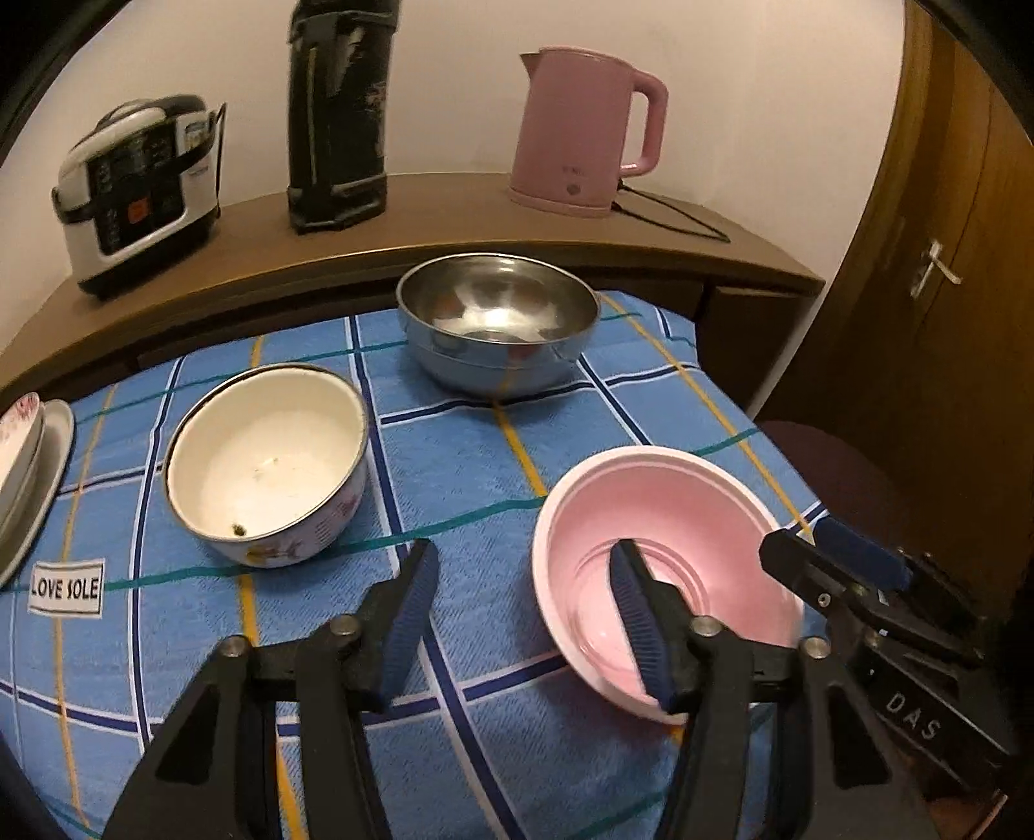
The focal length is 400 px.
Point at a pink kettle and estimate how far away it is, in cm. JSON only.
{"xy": [582, 130], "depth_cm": 36.3}
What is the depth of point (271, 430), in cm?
19.0
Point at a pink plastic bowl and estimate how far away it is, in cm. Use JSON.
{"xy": [673, 537], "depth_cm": 18.6}
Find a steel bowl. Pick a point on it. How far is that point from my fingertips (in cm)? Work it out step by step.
Where the fingertips would meet: at (520, 549), depth ~ 13.1 cm
Steel bowl: at (498, 324), depth ~ 28.0 cm
Forward = object depth - fingertip depth = 28.0 - 13.1 = 14.9 cm
Right of the fingertips ~ -1.6 cm
Down from the fingertips ~ -12.3 cm
Distance = sqrt(forward**2 + right**2 + down**2) = sqrt(14.9**2 + (-1.6)**2 + (-12.3)**2) = 19.4 cm
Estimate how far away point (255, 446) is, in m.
0.187
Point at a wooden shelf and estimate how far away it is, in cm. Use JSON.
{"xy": [453, 214], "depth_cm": 38.4}
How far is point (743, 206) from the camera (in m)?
0.686
